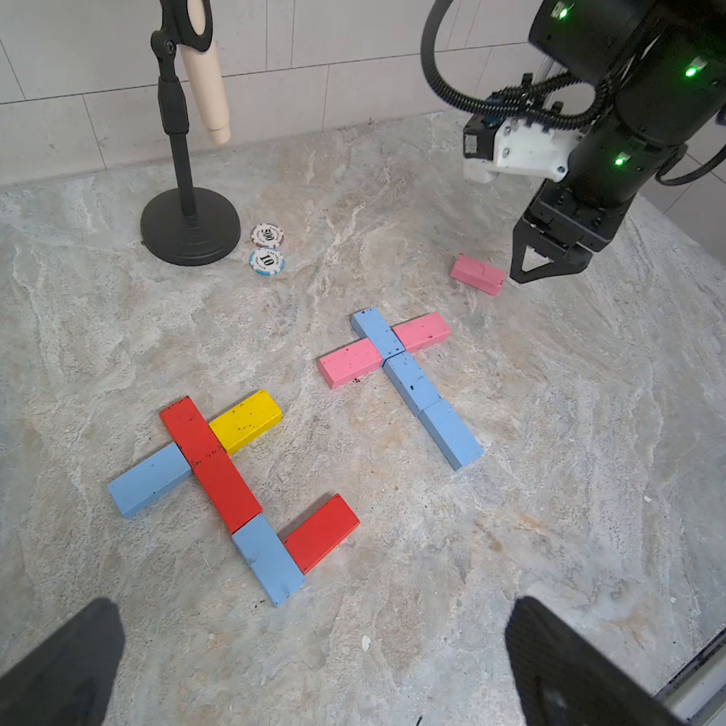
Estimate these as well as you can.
(1) In the wrist camera image, what side-to-side and up-down translation aligns the tool tip with the cream cylindrical microphone in inches? Digits only. Positive means right and up.
Solution: -4.1, 6.3
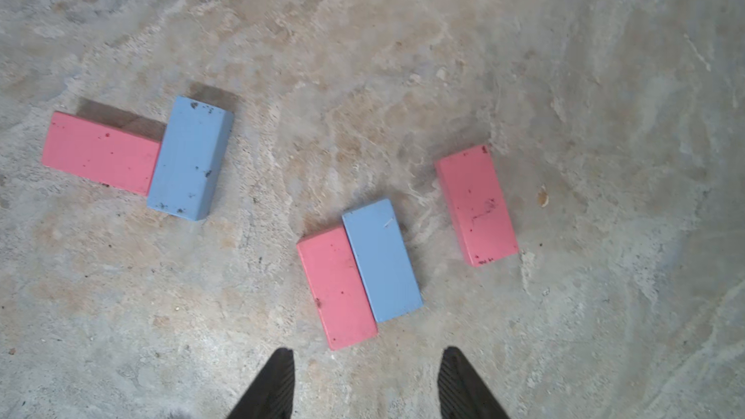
(2) In the wrist camera image, what side-to-side and up-down translation aligns the tool tip with the pink block located at (103, 154) in inches? Digits only. Count right and up as positive.
Solution: -5.7, 0.5
